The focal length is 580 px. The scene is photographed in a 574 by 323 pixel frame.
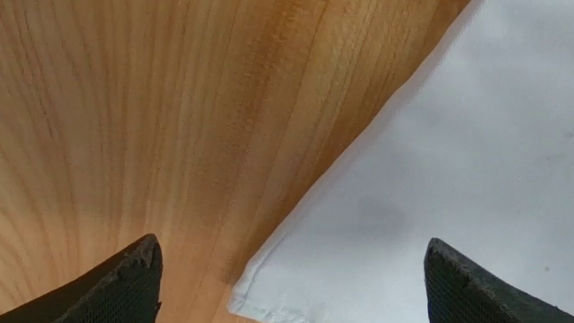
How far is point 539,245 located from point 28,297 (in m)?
0.161

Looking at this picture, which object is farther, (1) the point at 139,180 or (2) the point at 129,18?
(1) the point at 139,180

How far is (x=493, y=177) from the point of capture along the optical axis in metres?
0.156

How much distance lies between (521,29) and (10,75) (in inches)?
4.71

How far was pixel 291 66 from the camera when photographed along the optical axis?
5.36 inches

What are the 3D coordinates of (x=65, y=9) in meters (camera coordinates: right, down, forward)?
(-0.049, -0.033, 0.128)

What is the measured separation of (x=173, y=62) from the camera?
135 millimetres

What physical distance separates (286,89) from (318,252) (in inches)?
2.21

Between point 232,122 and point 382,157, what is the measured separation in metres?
0.040

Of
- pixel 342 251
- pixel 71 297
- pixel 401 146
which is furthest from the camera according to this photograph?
pixel 342 251

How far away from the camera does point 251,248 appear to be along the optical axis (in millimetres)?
171

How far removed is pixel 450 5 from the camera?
0.128m

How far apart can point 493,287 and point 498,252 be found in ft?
0.231

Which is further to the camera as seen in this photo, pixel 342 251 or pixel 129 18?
pixel 342 251

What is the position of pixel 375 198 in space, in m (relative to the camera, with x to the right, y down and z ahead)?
(0.025, 0.010, 0.160)

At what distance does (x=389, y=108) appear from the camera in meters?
0.143

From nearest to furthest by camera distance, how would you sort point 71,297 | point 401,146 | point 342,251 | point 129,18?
point 71,297 < point 129,18 < point 401,146 < point 342,251

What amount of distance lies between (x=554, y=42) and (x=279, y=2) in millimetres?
64

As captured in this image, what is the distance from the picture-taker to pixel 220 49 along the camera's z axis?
0.134m

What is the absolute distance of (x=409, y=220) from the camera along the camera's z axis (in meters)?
0.165

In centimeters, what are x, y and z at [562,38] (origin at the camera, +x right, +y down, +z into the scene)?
(6.4, -2.8, 13.2)

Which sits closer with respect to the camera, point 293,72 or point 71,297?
point 71,297

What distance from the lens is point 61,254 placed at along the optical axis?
17.2 cm
